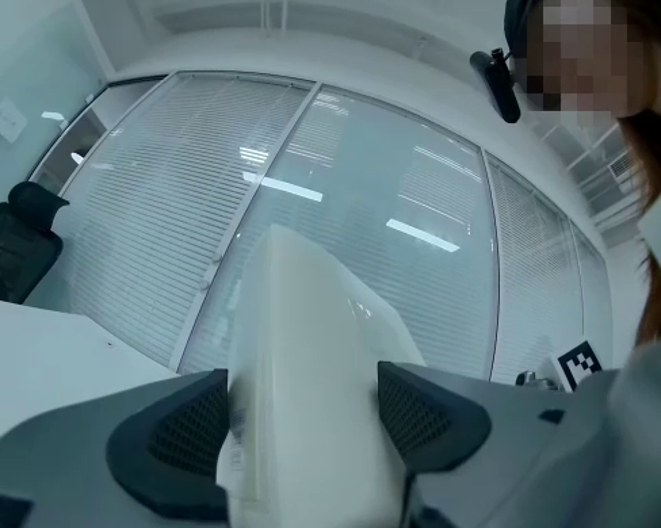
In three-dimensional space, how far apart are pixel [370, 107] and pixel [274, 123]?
~21.7 inches
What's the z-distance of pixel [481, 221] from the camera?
~33.7 inches
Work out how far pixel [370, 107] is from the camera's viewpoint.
~38.4 inches
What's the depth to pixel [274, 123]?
~32.5 inches
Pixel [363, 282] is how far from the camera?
~26.0 inches
